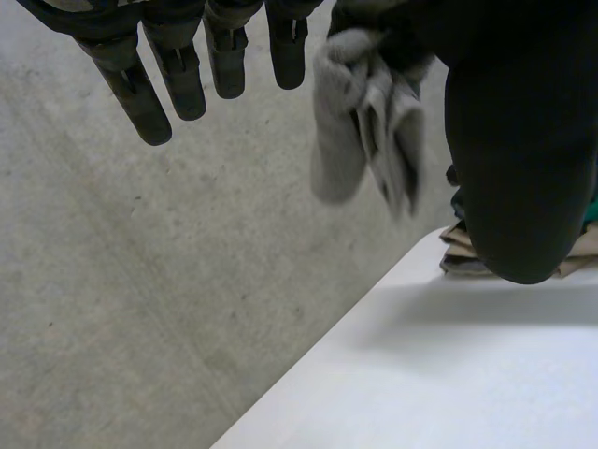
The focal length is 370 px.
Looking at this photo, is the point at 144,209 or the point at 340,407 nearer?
the point at 340,407

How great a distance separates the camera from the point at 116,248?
613 millimetres

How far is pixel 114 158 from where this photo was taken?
640 millimetres

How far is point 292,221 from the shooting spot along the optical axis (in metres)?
0.787

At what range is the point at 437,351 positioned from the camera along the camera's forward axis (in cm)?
48.2

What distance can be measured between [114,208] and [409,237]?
682 millimetres

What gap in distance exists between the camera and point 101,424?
554mm

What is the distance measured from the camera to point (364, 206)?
89.3cm

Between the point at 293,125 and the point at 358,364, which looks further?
the point at 293,125

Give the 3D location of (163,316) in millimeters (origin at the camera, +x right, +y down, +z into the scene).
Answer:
(-233, 153, 627)

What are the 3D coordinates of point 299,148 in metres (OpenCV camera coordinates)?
(-0.001, -0.180, 0.834)

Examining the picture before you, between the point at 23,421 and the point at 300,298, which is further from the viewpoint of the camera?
the point at 300,298

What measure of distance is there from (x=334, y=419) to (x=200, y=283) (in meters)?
0.329

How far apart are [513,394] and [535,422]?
0.131 ft

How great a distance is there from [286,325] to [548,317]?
0.452 m

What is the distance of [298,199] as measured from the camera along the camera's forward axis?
805 millimetres

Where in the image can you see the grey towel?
(360, 122)

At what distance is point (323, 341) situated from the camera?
0.735 m
